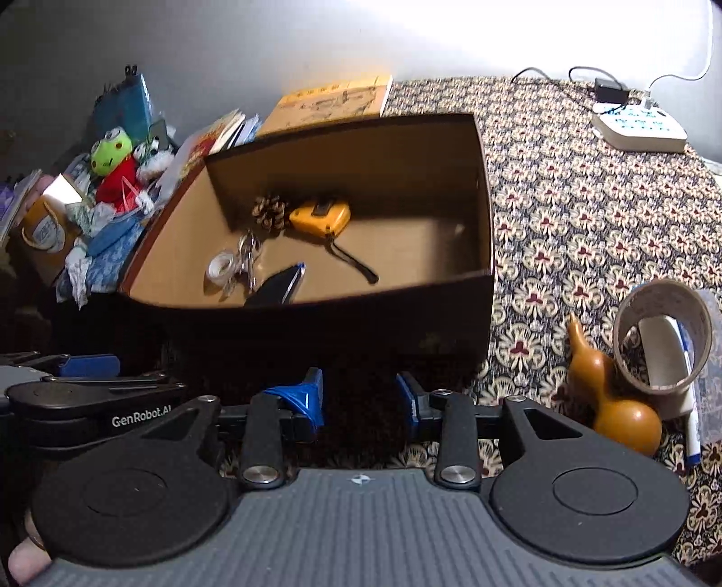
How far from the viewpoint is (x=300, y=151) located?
33.6cm

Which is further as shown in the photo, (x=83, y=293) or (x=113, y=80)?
(x=113, y=80)

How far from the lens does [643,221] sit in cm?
27.4

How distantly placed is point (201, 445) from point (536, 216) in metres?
0.354

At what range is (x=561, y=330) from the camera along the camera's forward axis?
245mm

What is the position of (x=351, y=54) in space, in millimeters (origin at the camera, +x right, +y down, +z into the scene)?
(-20, -486, 559)

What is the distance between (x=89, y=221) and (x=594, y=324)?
919 mm

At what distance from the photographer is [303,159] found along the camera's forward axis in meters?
0.345

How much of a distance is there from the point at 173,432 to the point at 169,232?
0.308m

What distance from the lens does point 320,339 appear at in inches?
8.84

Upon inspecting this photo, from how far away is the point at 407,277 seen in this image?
0.311 m

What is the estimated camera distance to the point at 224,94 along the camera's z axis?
0.660 meters

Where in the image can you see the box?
[485, 225]

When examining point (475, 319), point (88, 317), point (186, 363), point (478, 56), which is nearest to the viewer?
point (475, 319)

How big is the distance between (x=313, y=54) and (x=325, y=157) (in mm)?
425

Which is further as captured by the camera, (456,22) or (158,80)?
(158,80)

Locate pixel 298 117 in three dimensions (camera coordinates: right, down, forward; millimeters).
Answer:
(-120, -334, 569)

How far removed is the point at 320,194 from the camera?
1.258ft
